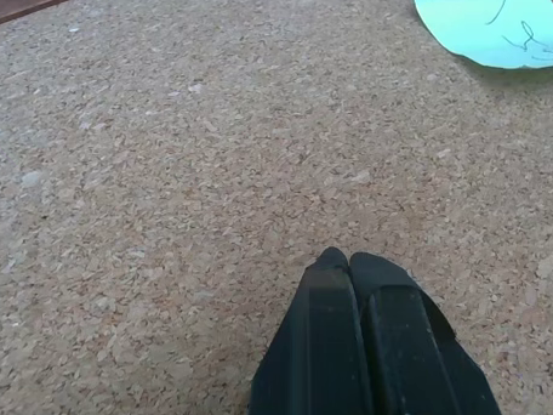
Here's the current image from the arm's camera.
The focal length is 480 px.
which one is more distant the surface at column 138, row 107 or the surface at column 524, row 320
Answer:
The surface at column 138, row 107.
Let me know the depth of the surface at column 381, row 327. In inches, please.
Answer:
~2.6 inches.
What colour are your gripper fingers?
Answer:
Black
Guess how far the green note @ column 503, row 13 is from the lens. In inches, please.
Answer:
~6.9 inches.
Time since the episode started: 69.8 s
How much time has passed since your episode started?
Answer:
69.8 s
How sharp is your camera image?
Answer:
Slightly soft and grainy
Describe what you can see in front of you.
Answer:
I see a speckled tan cork surface filling most of the view, with my dark gripper fingers closed together at the bottom. A pale green piece of paper with some dark pen lines is partly visible in the top right corner. A strip of reddish-brown edging shows at the top left.
